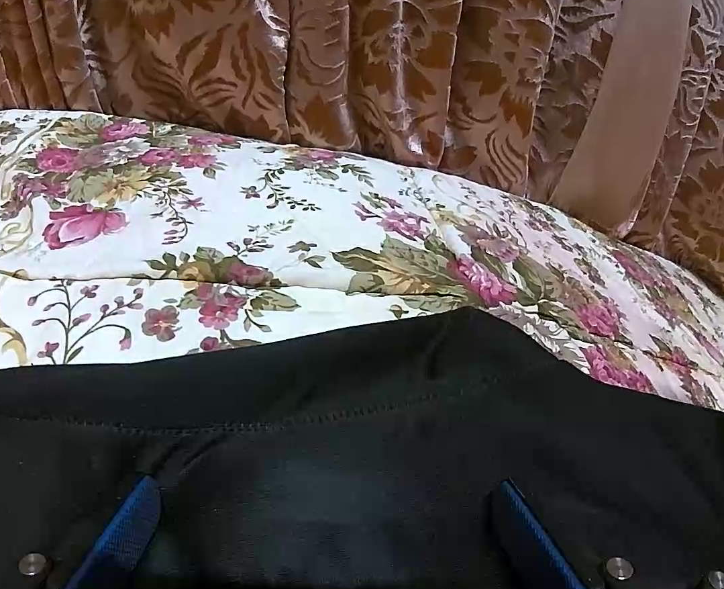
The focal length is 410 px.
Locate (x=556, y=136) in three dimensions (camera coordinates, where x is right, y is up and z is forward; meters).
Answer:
(0.251, 0.211, 0.463)

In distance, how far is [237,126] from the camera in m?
0.42

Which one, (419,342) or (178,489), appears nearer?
(178,489)

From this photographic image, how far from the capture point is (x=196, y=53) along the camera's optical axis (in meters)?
0.35

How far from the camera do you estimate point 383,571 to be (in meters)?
0.09

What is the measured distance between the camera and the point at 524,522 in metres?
0.08

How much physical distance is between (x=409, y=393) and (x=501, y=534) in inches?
2.31

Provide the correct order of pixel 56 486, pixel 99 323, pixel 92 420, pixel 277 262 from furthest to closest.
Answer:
pixel 277 262 → pixel 99 323 → pixel 92 420 → pixel 56 486

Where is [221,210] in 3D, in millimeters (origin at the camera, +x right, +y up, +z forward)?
(-88, 56, 250)

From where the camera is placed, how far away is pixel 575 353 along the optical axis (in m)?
0.21

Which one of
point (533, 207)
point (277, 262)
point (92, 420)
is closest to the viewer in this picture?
point (92, 420)

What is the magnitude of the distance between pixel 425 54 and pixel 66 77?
1.298 feet

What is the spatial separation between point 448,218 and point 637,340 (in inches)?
7.15

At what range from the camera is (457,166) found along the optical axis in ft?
1.61

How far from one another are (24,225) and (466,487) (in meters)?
0.28

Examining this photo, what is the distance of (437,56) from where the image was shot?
388mm

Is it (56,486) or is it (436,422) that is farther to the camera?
(436,422)

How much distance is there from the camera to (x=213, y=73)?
1.213 feet

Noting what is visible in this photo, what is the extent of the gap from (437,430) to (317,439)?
0.128 feet

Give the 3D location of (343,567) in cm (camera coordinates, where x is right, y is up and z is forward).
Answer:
(-0.3, -6.8, 8.7)

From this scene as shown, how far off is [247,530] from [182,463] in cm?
2.9

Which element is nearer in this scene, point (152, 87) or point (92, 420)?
point (92, 420)

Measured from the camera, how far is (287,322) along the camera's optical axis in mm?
174
